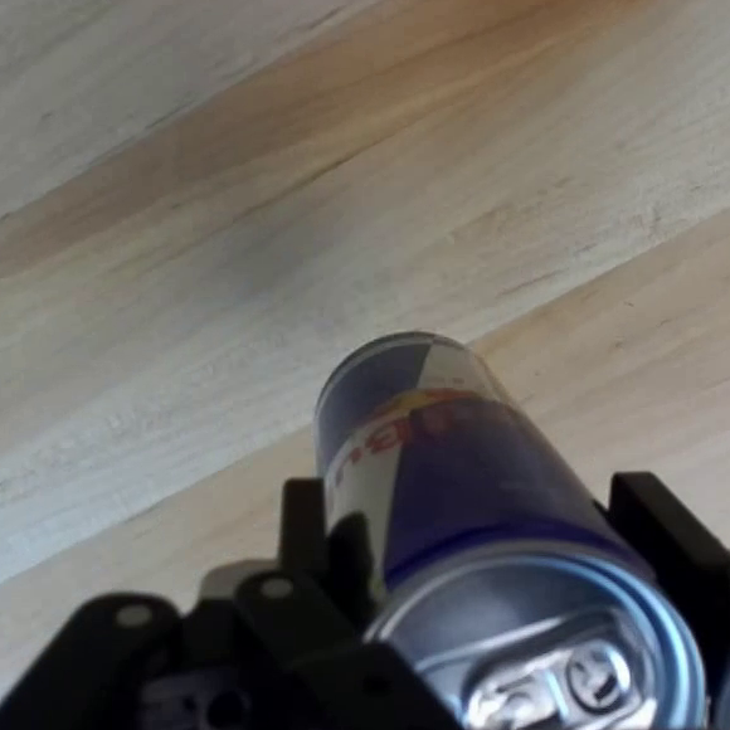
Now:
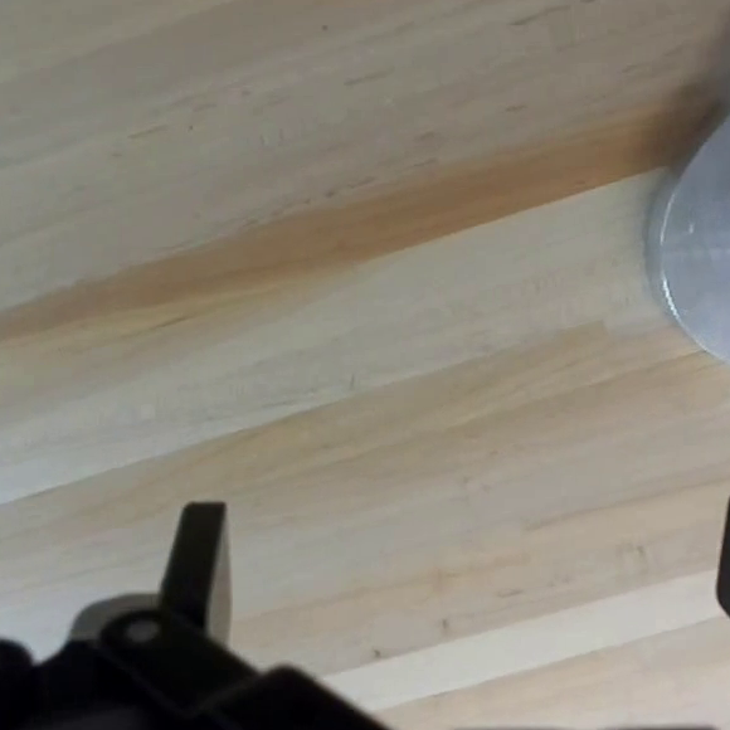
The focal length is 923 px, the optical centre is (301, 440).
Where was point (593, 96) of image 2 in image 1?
out of view
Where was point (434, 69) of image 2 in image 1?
out of view
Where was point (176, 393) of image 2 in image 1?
[350, 297]
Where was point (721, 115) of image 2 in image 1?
out of view
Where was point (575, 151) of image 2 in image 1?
out of view
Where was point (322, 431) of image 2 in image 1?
[609, 319]
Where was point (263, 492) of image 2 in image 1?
hidden
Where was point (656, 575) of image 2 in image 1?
out of view
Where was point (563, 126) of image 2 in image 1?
out of view
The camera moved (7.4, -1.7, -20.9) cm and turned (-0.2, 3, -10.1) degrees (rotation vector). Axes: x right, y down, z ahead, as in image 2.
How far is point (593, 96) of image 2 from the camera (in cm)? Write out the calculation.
Same point in image 1: out of view, so can't triangulate
Depth ≈ 43.9 cm
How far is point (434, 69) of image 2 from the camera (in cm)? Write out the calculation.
Same point in image 1: out of view, so can't triangulate
Depth ≈ 43.3 cm
